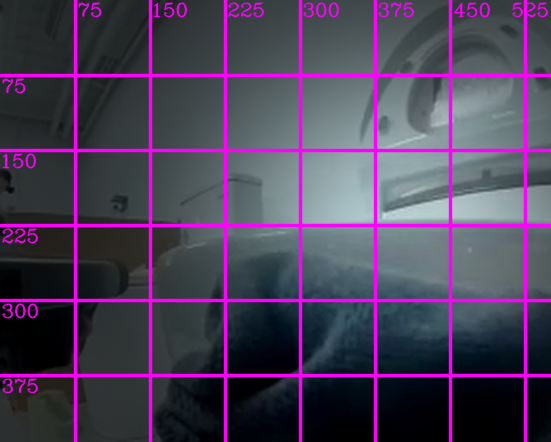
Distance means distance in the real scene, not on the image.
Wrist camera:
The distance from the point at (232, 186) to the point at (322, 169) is 27 cm.
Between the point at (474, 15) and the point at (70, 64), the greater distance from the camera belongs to the point at (70, 64).
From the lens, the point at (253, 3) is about 140 cm away.
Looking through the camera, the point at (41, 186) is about 362 cm away.
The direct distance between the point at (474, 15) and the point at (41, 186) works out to 453 cm.
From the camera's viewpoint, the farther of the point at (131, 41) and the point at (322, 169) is the point at (131, 41).
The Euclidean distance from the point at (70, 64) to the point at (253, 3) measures 234 cm.
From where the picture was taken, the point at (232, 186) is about 94 cm away.
